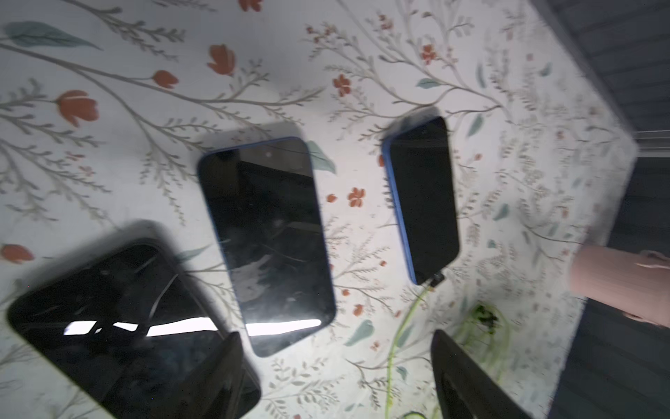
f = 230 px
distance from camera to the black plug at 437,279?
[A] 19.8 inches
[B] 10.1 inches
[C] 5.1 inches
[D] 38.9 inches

[B] 10.1 inches

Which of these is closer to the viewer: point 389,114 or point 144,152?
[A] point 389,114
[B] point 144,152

[B] point 144,152

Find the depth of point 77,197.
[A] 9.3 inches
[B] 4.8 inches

[B] 4.8 inches

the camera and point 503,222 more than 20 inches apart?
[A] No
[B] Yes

[A] No

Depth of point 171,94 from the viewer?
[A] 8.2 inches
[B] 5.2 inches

[B] 5.2 inches

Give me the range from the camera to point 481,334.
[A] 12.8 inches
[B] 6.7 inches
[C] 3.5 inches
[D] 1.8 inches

[A] 12.8 inches

